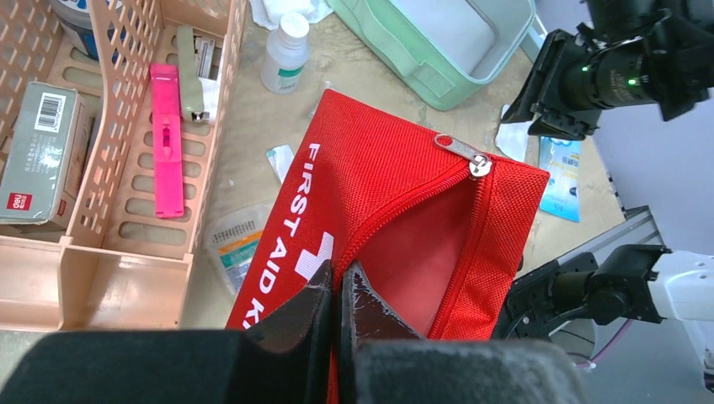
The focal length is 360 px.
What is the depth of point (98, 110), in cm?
33.8
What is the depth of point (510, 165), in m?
0.150
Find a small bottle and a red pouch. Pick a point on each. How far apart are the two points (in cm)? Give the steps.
Small bottle: pixel (286, 46), depth ≈ 35.8 cm
Red pouch: pixel (382, 204), depth ≈ 13.4 cm
Gap in the image plane ≈ 17.8 cm
Depth gap = 35.8 − 13.4 = 22.4 cm
Distance = √(gap in the image plane² + depth gap²) = √(17.8² + 22.4²) = 28.6 cm
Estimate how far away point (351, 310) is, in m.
0.091
